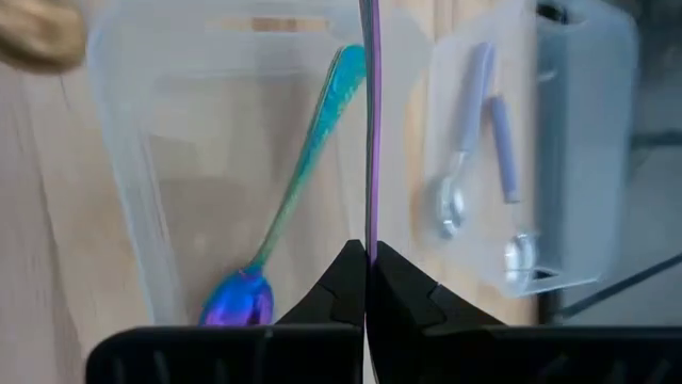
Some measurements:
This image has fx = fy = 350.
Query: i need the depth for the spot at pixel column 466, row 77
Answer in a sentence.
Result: It's roughly 29.1 centimeters from the lens.
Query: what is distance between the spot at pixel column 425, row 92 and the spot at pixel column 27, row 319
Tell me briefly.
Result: Looks like 28.0 centimeters.
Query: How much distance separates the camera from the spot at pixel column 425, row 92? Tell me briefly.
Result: 27.1 centimeters.
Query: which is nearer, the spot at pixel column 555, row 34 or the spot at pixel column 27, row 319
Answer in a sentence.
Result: The spot at pixel column 27, row 319 sits closer.
